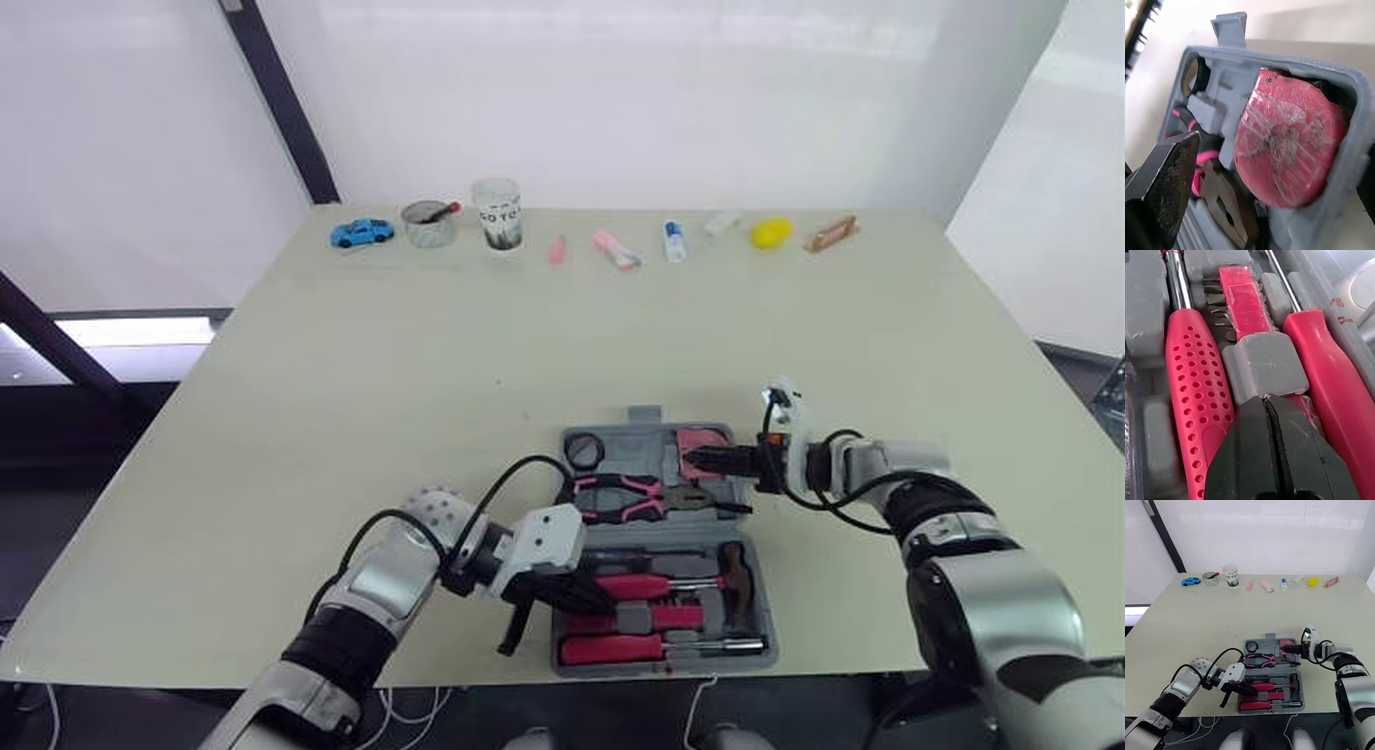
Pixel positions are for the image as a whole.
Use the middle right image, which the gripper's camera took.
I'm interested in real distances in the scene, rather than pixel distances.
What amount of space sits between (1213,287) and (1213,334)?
0.085 ft

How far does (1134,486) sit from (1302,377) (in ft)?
0.227

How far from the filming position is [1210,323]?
0.420 ft

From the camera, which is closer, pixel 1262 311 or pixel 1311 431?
pixel 1311 431

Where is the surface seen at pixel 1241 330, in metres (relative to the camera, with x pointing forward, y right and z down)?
(0.121, -0.003, -0.018)

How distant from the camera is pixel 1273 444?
2.80 inches

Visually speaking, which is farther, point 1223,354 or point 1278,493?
point 1223,354

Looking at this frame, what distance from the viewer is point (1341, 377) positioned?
4.36 inches

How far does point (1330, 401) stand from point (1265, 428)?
0.041 m

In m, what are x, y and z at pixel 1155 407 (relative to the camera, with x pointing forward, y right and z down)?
(0.101, -0.033, 0.012)

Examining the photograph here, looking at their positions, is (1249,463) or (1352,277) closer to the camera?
(1249,463)

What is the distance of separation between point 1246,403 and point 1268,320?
0.050m

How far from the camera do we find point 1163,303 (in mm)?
123

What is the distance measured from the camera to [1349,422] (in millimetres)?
100

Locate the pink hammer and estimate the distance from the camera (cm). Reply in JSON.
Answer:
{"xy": [1194, 389], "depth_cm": 10.1}

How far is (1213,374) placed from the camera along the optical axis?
0.106 meters

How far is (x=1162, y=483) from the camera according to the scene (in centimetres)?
9.0

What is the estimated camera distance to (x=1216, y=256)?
0.146m
